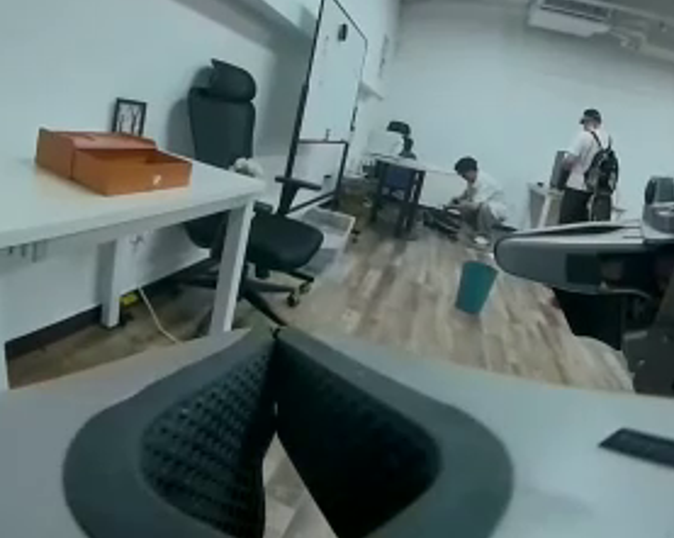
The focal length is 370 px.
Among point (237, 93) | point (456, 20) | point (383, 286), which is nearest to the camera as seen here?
point (237, 93)

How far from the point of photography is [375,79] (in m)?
4.399

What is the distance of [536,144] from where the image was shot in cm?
515.9

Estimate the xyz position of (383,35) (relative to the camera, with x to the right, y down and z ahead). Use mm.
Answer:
(707, -2958, 4138)

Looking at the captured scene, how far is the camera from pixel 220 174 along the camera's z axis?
1.032 meters

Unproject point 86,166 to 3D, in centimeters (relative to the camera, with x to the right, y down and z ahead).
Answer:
(-48.1, -17.4, 58.6)

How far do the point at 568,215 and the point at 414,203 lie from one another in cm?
189.0

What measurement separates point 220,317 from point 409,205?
128.70 inches

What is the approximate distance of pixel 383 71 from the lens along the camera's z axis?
15.510 ft

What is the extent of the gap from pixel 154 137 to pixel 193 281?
2.820ft

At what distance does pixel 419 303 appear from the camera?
2.645 metres

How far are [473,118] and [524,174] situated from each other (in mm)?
1155

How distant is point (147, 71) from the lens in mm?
1131

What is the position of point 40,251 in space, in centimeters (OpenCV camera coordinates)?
(-43.6, 0.1, 45.0)

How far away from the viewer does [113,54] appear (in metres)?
0.948

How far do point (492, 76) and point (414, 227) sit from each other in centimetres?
275.2

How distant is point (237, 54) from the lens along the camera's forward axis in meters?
1.641

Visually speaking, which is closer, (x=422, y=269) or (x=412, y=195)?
(x=422, y=269)

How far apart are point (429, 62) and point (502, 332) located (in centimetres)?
437.5

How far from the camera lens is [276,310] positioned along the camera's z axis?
2050 millimetres

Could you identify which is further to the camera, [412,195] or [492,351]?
[412,195]

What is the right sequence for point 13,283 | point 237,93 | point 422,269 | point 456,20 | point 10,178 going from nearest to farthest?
point 10,178, point 13,283, point 237,93, point 422,269, point 456,20
